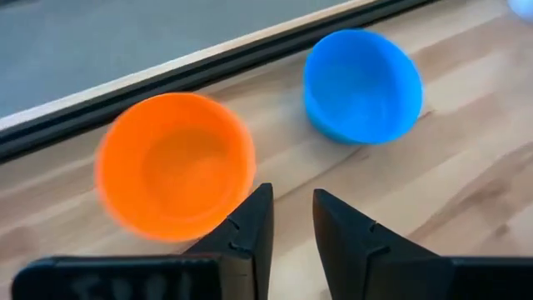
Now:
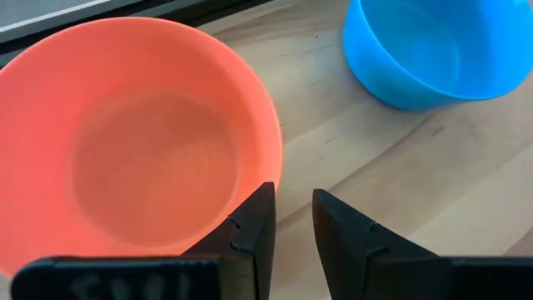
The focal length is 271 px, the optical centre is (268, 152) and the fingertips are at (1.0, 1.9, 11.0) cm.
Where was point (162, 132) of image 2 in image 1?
[185, 155]
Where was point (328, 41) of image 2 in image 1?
[295, 94]
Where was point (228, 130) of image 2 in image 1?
[224, 153]
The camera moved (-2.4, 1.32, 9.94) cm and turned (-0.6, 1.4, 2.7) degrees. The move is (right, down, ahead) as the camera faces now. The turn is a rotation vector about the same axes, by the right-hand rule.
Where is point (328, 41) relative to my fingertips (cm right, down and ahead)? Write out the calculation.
In image 1: (295, 94)
Lens distortion: small
Without the rotation = (295, 94) rotated by (0.6, -1.4, -2.7) degrees = (286, 90)
Disparity in y = 90 - 41 = 49 px
Pixels from centre = 90 - 152 = -62 px
Depth = (focal length * move down - pixels from centre * move ahead) / disparity = (271 * 1.32 - (-62) * 9.94) / 49 = (357.72 - (-616.28)) / 49 = 974 / 49 = 19.9 cm
Right of the camera = (x - centre x) * depth / focal length = (328 - 268) * 19.9 / 271 = 4.4 cm
Down from the camera = (y - centre y) * depth / focal length = (41 - 152) * 19.9 / 271 = -8.2 cm
From the fingertips = (right, down, depth) - fingertips = (4.4, -8.2, 19.9) - (1.0, 1.9, 11.0) = (3.4, -10.1, 8.9) cm
Between the fingers? no
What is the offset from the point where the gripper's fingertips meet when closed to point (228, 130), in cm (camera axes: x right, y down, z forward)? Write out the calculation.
In image 1: (224, 153)
Lens distortion: small
Without the rotation = (224, 153) rotated by (0.6, -1.4, -2.7) degrees = (217, 152)
Disparity in y = 152 - 130 = 22 px
Pixels from centre = 152 - 152 = 0 px
Depth = (focal length * move down - pixels from centre * move ahead) / disparity = (271 * 1.32 - 0 * 9.94) / 22 = (357.72 - 0) / 22 = 357.72 / 22 = 16.3 cm
Right of the camera = (x - centre x) * depth / focal length = (228 - 268) * 16.3 / 271 = -2.4 cm
Down from the camera = (y - centre y) * depth / focal length = (130 - 152) * 16.3 / 271 = -1.3 cm
From the fingertips = (right, down, depth) - fingertips = (-2.4, -1.3, 16.3) - (1.0, 1.9, 11.0) = (-3.4, -3.2, 5.3) cm
Between the fingers? no
